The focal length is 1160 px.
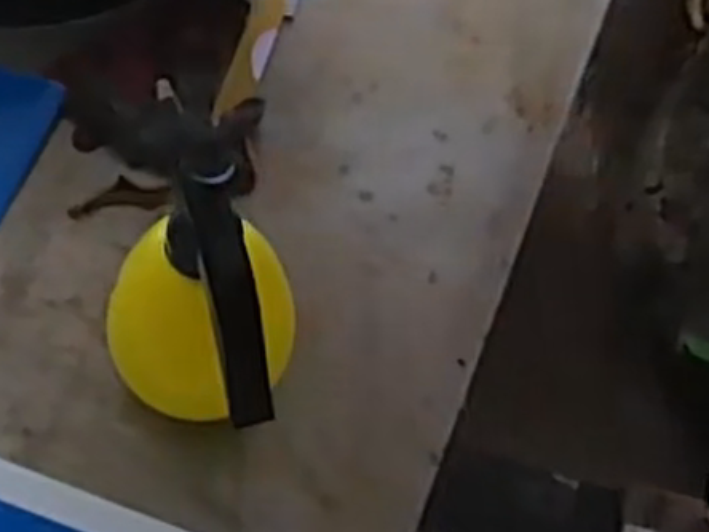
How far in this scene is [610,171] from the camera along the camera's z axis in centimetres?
191.9

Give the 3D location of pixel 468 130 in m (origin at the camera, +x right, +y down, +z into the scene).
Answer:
(0.092, -0.113, 1.052)

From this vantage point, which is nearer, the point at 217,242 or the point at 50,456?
the point at 217,242

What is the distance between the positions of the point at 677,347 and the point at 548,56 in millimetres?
715

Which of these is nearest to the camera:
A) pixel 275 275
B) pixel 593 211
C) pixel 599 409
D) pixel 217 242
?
pixel 217 242

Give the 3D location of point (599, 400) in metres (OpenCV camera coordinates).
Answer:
(0.326, 0.188, 1.673)

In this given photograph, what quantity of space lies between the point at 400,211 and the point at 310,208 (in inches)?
3.16

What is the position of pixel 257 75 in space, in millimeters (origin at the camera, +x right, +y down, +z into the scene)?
(-87, -163, 1038)

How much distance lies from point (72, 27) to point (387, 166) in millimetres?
296

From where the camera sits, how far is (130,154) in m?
0.983

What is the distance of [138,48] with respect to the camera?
1.011 metres

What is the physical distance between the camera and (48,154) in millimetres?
982

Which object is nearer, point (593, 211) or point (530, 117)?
point (530, 117)

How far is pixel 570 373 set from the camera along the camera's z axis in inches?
66.47

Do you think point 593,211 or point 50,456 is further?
point 593,211

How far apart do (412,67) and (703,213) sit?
809mm

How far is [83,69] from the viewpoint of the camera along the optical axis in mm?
994

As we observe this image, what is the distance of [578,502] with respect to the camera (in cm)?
110.4

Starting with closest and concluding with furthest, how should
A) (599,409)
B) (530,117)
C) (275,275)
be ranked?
(275,275) < (530,117) < (599,409)

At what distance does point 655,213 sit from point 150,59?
3.257 feet

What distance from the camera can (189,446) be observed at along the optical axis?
0.891 metres

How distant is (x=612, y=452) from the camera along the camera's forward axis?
65.46 inches

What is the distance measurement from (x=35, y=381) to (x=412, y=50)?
17.32 inches
